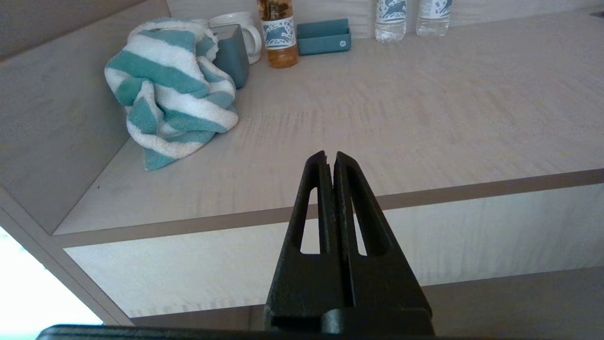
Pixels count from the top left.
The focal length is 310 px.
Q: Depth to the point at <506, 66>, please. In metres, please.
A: 0.494 metres.
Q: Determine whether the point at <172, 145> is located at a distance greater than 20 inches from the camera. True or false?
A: false
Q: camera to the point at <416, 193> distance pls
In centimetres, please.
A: Close to 29.4 centimetres.
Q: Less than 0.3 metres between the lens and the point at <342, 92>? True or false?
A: false
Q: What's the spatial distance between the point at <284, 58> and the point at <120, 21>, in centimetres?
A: Approximately 27.7 centimetres.
